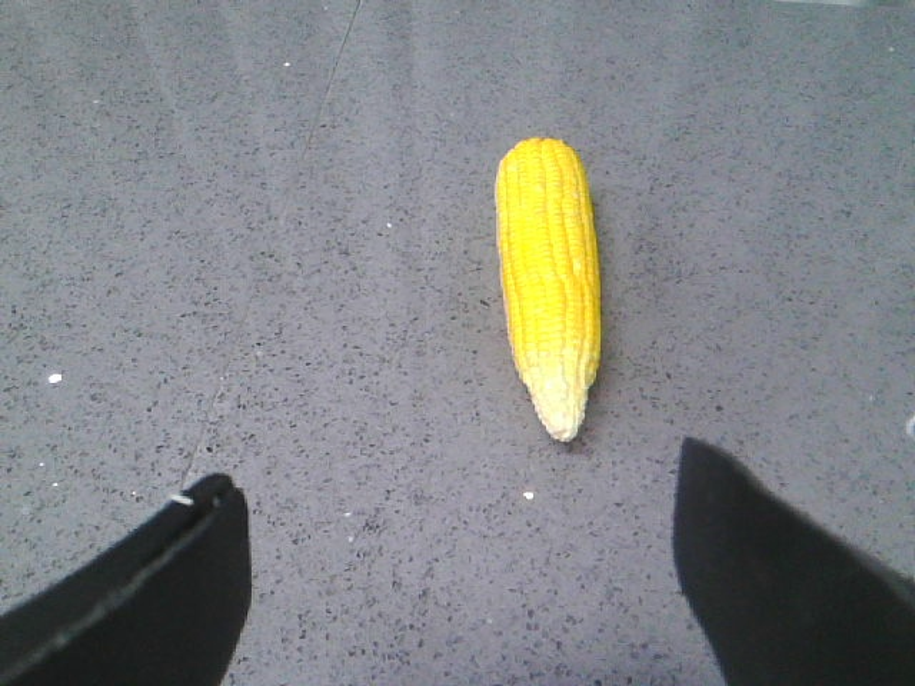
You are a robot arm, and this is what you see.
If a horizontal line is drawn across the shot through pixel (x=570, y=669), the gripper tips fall above it.
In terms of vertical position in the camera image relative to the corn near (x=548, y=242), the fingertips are further down.
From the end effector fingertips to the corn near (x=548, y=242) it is 0.235 m.
